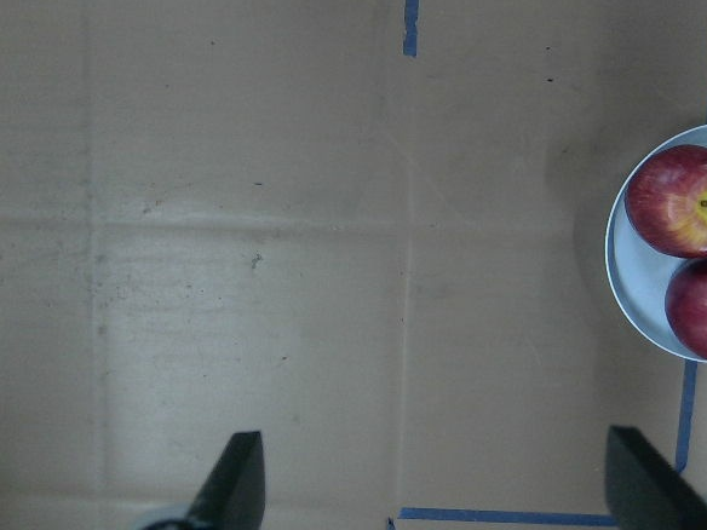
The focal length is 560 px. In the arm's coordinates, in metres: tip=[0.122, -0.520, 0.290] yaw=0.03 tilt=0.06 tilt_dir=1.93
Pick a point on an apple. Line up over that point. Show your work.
Apple: pixel (690, 197)
Spot straight below the gripper: (413, 299)
Error right in the image ≈ 0.180 m
Error up in the image ≈ 0.075 m
Image right, in the arm's axes = (cos(yaw), sin(yaw)) = (cos(0.03), sin(0.03)) = (1.000, 0.030)
Image up, in the arm's axes = (-sin(yaw), cos(yaw)) = (-0.030, 1.000)
Move = error right × image right + error up × image up = 0.180 × (1.000, 0.030) + 0.075 × (-0.030, 1.000) = (0.178, 0.080) m
Target = tip + move = (0.122, -0.520) + (0.178, 0.080) = (0.300, -0.440) m
Length of the move = √(0.178² + 0.080²) = 0.195 m
Lined up already (within 0.02 m)? 0.195 ≥ 0.02, so no
